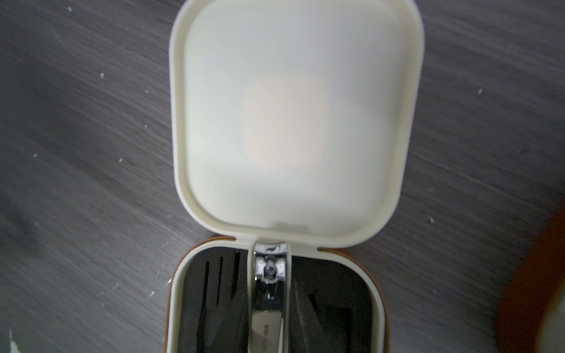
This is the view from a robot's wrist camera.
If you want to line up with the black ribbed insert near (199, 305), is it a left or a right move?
left
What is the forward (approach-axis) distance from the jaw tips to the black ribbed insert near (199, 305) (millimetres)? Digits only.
9
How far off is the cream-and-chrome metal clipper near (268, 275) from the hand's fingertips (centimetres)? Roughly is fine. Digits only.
2
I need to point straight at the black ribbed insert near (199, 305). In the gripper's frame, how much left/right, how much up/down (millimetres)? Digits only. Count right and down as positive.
-45, 25
